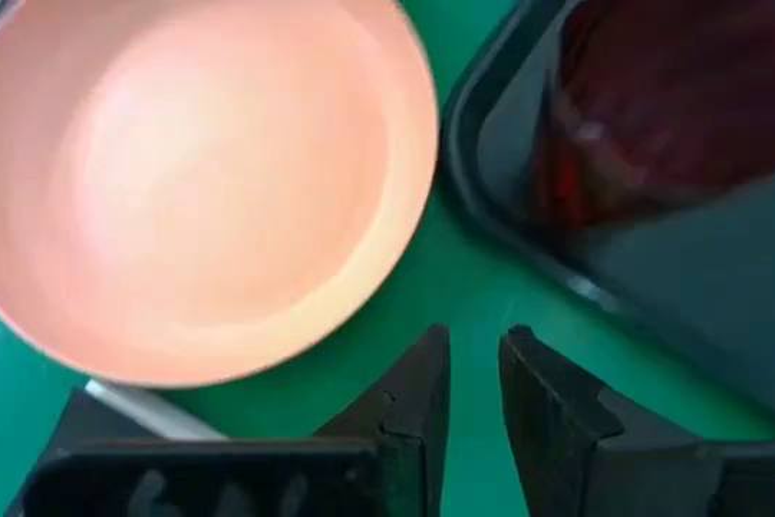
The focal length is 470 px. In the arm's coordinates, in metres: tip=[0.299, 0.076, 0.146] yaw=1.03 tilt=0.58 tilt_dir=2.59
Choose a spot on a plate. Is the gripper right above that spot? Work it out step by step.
Plate: at (184, 173)
Going straight down, the gripper lands at: (449, 363)
Offset right in the image ≈ -0.155 m
Offset up in the image ≈ 0.109 m
Image right, in the arm's axes = (cos(yaw), sin(yaw)) = (cos(1.03), sin(1.03)) = (0.515, 0.857)
Image up, in the arm's axes = (-sin(yaw), cos(yaw)) = (-0.857, 0.515)
Move = offset right * image right + offset up * image up = -0.155 * (0.515, 0.857) + 0.109 * (-0.857, 0.515) = (-0.173, -0.077) m
New position = tip + move = (0.299, 0.076) + (-0.173, -0.077) = (0.126, -0.001) m
Length of the move = sqrt((-0.173)^2 + (-0.077)^2) = 0.189 m
Lined up (within 0.02 m)? 0.189 >= 0.02, so no
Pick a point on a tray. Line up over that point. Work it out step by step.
Tray: at (715, 316)
Going straight down, the gripper lands at: (449, 363)
Offset right in the image ≈ 0.155 m
Offset up in the image ≈ 0.026 m
Image right, in the arm's axes = (cos(yaw), sin(yaw)) = (cos(1.03), sin(1.03)) = (0.515, 0.857)
Image up, in the arm's axes = (-sin(yaw), cos(yaw)) = (-0.857, 0.515)
Move = offset right * image right + offset up * image up = 0.155 * (0.515, 0.857) + 0.026 * (-0.857, 0.515) = (0.058, 0.146) m
New position = tip + move = (0.299, 0.076) + (0.058, 0.146) = (0.357, 0.222) m
Length of the move = sqrt(0.058^2 + 0.146^2) = 0.157 m
Already lined up (within 0.02 m)? 0.157 >= 0.02, so no
